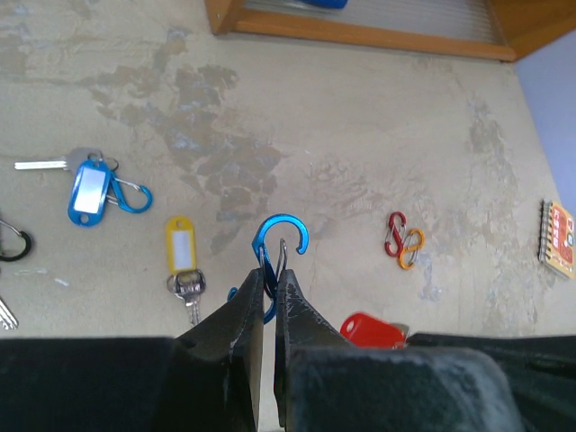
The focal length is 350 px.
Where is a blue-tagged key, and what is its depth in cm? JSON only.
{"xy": [93, 175], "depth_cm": 24.7}
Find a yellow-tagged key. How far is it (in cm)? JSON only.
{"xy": [181, 242], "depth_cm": 27.6}
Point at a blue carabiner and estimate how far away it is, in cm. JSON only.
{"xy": [117, 200], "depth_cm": 25.7}
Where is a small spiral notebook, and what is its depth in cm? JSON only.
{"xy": [556, 229], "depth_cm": 53.0}
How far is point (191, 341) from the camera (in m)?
0.073
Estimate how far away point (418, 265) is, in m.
0.395
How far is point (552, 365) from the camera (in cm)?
13.1
